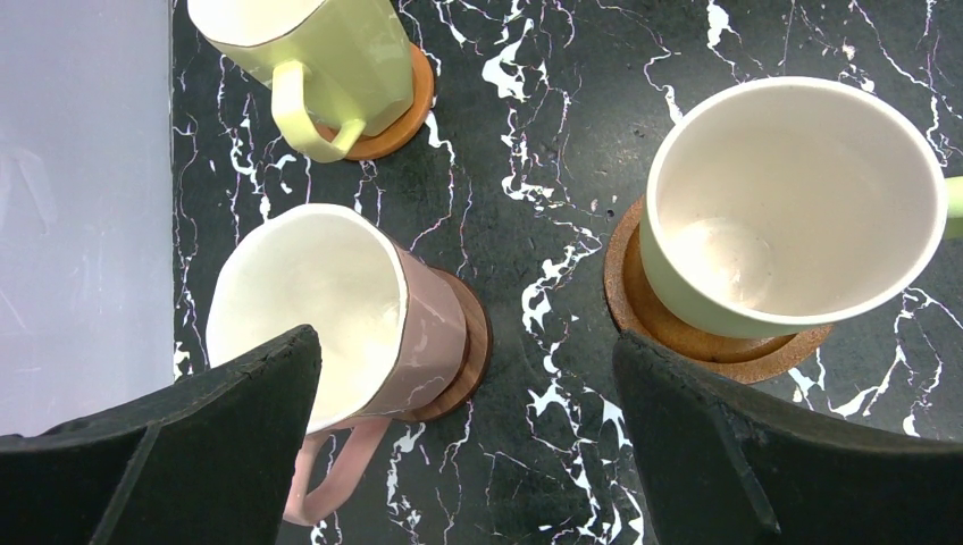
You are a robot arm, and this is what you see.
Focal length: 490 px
For alignment with the yellow mug at column 323, row 48, the direction of travel is left.
For alignment with the wooden coaster at column 747, row 360, the direction of travel is right.
For alignment with the pale pinkish cup, the direction of travel is left.
Along where the gripper points, the separation between its tips and the wooden coaster at column 747, row 360 is 3.6 centimeters.
